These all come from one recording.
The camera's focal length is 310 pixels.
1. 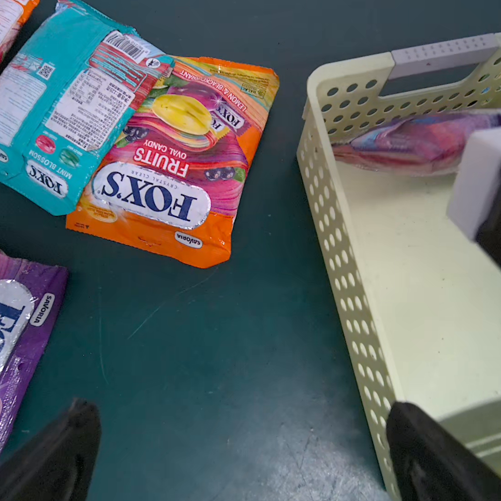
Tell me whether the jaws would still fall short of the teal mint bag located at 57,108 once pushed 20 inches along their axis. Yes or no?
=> No
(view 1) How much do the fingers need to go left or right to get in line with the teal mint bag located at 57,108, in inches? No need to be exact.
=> Left 6 inches
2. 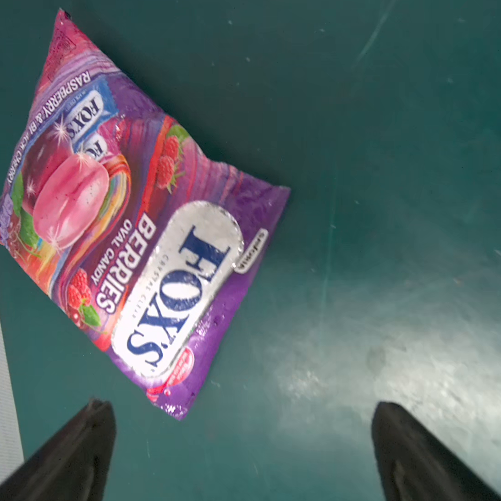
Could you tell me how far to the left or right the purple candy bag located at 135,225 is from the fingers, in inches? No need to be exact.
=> Left 2 inches
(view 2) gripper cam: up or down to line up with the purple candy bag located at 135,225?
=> Up
